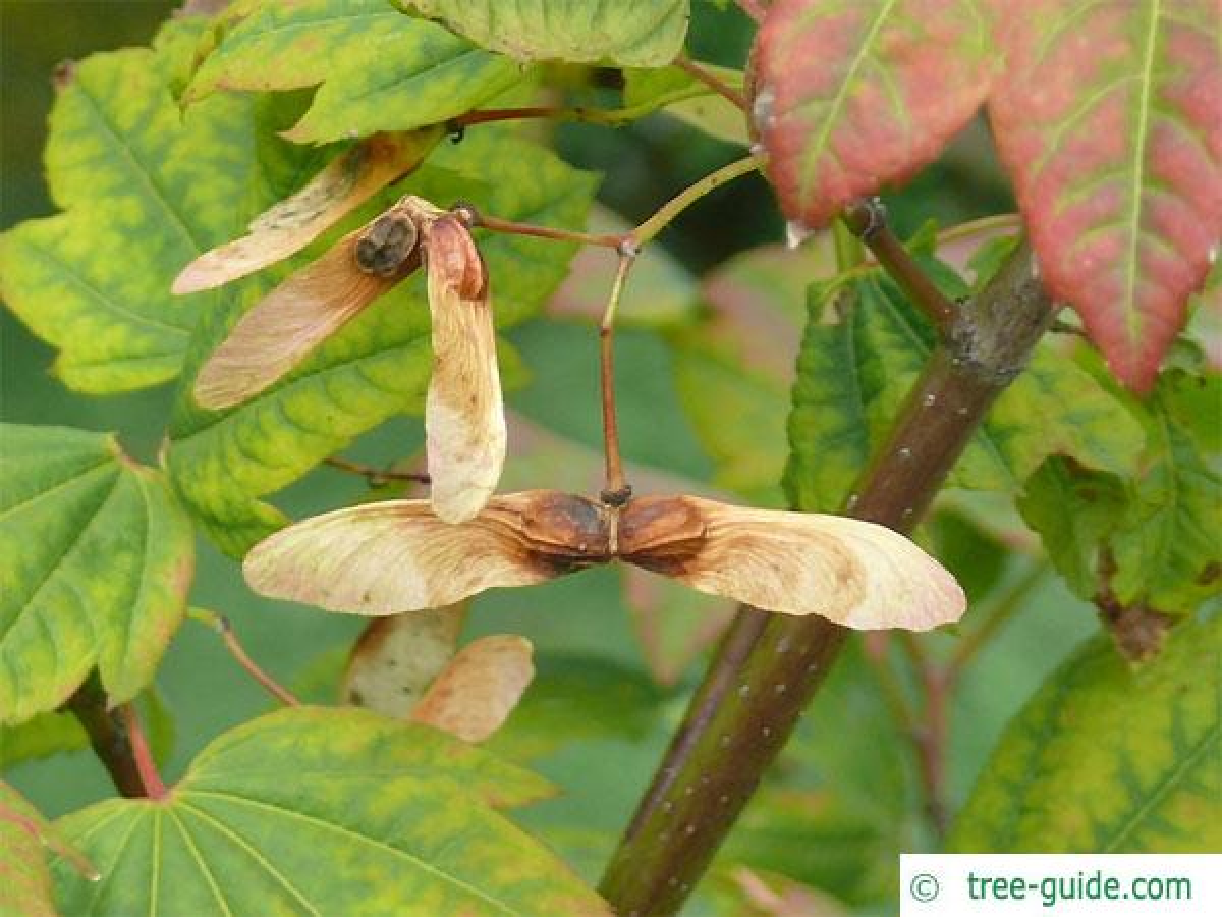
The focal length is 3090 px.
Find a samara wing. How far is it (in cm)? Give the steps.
Location: (791, 563)
Edges: (620, 526), (962, 600)
Span in pixels = sqrt((962 - 620)^2 + (600 - 526)^2) = 350 px
Real span ≈ 3.0 cm
Distance = focal length * real span / span in pixels = 3090 * 3.0 / 350 = 26.5 cm
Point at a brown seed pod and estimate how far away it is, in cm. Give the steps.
Location: (599, 534)
Edges: (257, 547), (960, 589)
Span in pixels = sqrt((960 - 257)^2 + (589 - 547)^2) = 704 px
Real span ≈ 6.2 cm
Distance = focal length * real span / span in pixels = 3090 * 6.2 / 704 = 27.2 cm
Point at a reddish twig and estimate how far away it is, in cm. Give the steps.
Location: (809, 644)
Edges: (620, 913), (1029, 253)
Span in pixels = sqrt((1029 - 620)^2 + (913 - 253)^2) = 776 px
Real span ≈ 7.7 cm
Distance = focal length * real span / span in pixels = 3090 * 7.7 / 776 = 30.7 cm
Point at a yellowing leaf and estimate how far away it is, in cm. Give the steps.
Location: (365, 345)
Edges: (190, 508), (565, 166)
Span in pixels = sqrt((565 - 190)^2 + (508 - 166)^2) = 508 px
Real span ≈ 5.1 cm
Distance = focal length * real span / span in pixels = 3090 * 5.1 / 508 = 31.0 cm
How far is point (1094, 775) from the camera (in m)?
0.345
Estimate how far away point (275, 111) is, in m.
0.316
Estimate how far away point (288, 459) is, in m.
0.312
